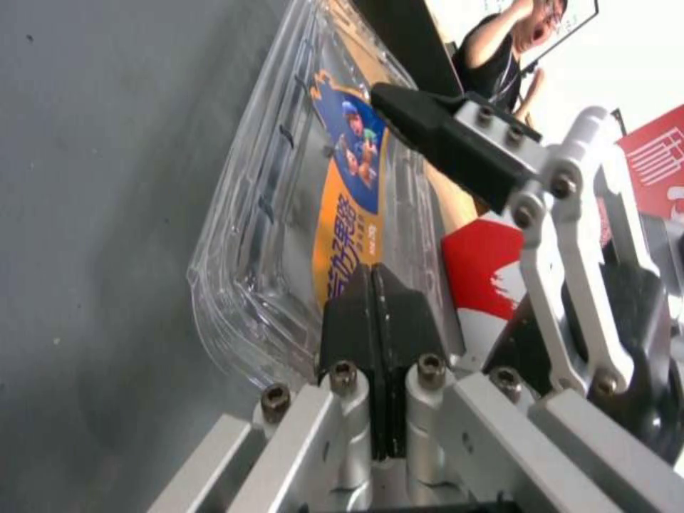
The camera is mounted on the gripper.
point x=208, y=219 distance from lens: 135 mm
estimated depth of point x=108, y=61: 118 mm
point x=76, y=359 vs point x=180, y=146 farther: point x=180, y=146
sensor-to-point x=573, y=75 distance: 2729 mm
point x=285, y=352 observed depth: 151 mm
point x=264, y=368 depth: 141 mm
